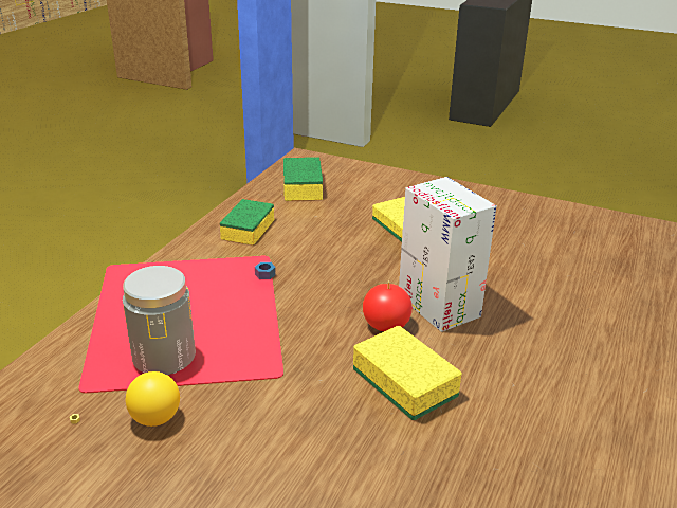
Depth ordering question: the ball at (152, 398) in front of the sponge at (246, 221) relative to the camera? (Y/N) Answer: Y
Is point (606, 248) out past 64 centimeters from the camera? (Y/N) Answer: Y
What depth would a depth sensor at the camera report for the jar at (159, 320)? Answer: 80.9 centimeters
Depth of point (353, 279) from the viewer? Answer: 104.1 centimeters
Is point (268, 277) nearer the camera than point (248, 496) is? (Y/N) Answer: N
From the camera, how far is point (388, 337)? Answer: 87.2 centimeters
